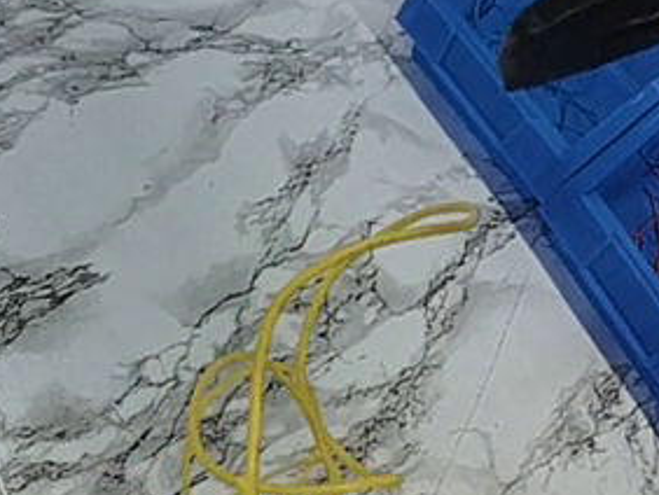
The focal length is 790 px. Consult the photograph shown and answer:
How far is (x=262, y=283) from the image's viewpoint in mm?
379

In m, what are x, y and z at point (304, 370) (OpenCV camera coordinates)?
(-0.011, 0.056, 0.356)

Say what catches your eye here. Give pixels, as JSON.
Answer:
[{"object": "yellow cable", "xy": [253, 486]}]

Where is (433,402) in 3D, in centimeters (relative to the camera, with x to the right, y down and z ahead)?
(5.1, 7.7, 38.3)

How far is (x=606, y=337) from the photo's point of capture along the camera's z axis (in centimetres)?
45.3

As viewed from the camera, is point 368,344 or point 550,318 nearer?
point 368,344

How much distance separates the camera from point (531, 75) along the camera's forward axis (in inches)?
3.84

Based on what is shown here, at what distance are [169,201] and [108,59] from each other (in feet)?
0.309

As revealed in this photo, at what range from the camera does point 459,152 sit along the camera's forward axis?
1.583 feet

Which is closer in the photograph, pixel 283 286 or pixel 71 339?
pixel 71 339

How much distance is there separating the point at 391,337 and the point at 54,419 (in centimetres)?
16.8

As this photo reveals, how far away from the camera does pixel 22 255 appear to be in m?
0.332

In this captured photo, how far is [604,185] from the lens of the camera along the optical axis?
1.397ft

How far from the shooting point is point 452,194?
46.0cm

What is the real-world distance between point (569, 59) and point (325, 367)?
11.22 inches

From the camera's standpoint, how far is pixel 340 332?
38.2 cm

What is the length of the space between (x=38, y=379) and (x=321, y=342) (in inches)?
5.24
